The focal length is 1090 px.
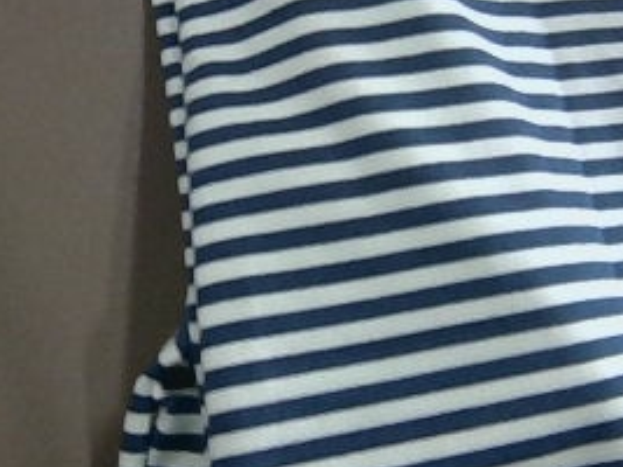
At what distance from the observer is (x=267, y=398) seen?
170 mm

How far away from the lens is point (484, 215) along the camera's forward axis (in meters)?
0.189

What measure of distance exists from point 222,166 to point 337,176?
1.9cm

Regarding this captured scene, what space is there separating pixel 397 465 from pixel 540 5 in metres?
0.094

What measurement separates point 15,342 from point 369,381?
0.186ft

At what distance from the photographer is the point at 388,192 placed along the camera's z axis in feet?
0.608

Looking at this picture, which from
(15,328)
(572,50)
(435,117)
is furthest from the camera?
(572,50)

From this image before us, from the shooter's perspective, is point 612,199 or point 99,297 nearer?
point 99,297

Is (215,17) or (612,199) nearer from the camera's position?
(215,17)

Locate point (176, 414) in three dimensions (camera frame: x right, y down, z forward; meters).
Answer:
(-0.022, 0.029, 0.173)

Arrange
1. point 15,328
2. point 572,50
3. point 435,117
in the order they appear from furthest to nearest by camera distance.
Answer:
point 572,50, point 435,117, point 15,328

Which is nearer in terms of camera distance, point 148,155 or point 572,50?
point 148,155

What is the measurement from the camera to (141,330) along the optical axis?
0.175m

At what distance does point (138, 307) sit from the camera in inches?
6.92

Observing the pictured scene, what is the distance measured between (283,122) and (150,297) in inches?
1.46

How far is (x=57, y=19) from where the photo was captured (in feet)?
0.594

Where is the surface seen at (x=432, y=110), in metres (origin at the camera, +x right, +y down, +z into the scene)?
(0.021, -0.021, 0.191)

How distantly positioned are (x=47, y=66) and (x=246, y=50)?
0.112ft

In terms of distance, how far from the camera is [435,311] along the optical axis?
0.184m

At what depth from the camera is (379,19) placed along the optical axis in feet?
0.627

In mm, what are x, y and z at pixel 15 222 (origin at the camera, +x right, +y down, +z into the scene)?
(-48, -2, 172)

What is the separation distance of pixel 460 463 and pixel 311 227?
1.74 inches

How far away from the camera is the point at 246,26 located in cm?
18.7
